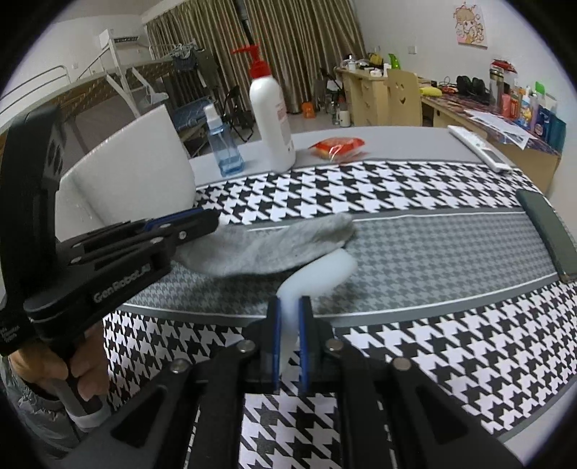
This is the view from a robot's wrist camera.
depth from camera for the spot at (204,330)
Give it in cm. Use a full sentence.
Answer: The estimated depth of the spot at (204,330) from the camera is 17.3 centimetres.
Which object has the greater depth, the spot at (401,276) or the spot at (292,118)? Use a full sentence.
Answer: From the camera's viewpoint, the farther of the spot at (401,276) and the spot at (292,118) is the spot at (292,118).
Tell me: the spot at (250,411) or the spot at (196,306), which is nearer the camera? Use a full sentence.
Answer: In the depth comparison of the spot at (250,411) and the spot at (196,306), the closer one is the spot at (250,411).
What is the distance between the camera and the spot at (464,329) in cm? Use a full sentence.
Answer: The depth of the spot at (464,329) is 12.2 centimetres.
